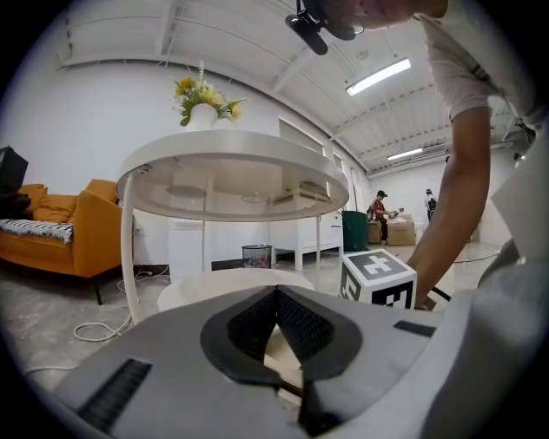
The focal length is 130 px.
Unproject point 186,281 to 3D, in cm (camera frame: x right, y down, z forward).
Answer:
(-29.9, 21.2, 37.3)

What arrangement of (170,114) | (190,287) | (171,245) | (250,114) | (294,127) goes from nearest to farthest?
(190,287) < (171,245) < (170,114) < (250,114) < (294,127)

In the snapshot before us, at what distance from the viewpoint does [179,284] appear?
1.125ft

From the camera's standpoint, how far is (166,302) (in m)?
0.225

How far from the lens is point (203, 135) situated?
9.9cm

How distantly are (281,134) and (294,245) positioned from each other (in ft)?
6.646

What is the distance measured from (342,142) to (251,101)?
8.626ft

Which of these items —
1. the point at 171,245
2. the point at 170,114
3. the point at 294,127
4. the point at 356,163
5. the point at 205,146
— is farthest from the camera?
the point at 356,163

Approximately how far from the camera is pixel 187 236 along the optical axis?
837 millimetres

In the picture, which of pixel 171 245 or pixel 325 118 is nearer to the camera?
pixel 171 245

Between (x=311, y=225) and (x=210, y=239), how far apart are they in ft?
3.500

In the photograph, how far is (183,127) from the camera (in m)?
1.128

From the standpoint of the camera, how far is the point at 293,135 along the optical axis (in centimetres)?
234.1

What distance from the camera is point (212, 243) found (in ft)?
4.070

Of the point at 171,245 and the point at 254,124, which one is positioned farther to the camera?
the point at 254,124

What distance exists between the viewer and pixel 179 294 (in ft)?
0.914

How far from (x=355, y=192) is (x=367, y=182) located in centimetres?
127.0

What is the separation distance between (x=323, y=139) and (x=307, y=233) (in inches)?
111.77

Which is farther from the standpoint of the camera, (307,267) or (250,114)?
(250,114)

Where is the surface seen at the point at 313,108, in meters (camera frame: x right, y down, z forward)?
(0.839, -2.415, 2.280)

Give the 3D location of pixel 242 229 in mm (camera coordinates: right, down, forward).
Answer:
(-357, 113, 1450)

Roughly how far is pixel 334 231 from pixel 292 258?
68.9 centimetres

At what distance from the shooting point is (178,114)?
3.550 feet
